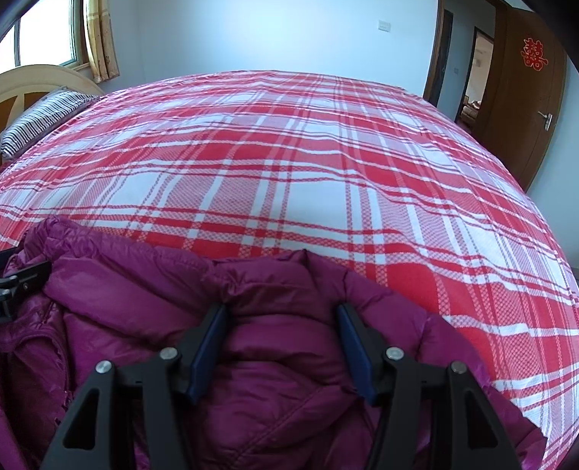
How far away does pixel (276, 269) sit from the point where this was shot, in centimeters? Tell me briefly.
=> 11.5 cm.
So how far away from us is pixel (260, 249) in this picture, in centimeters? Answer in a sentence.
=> I'd estimate 14.0 cm.
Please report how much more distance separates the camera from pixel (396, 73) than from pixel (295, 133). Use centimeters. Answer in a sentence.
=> Pixel (396, 73) is 115.1 cm farther back.
